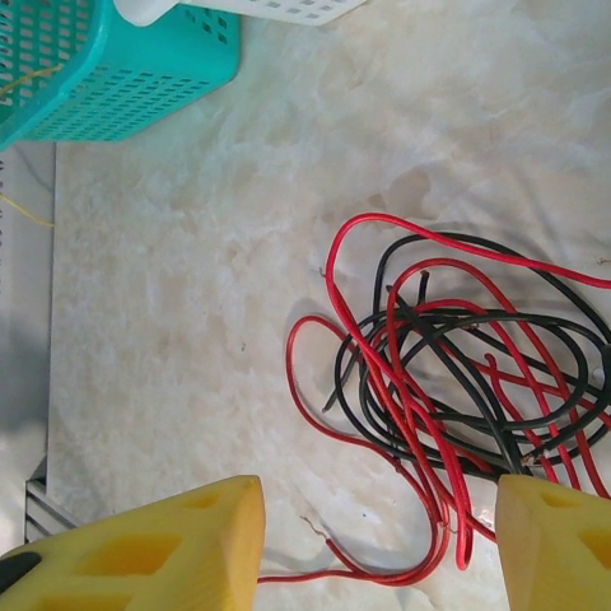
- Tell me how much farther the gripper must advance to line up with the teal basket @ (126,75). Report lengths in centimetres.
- About 26.9 cm
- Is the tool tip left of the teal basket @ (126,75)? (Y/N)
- N
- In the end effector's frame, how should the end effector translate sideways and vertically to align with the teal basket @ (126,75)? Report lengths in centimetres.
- Left by 15.3 cm and up by 7.0 cm
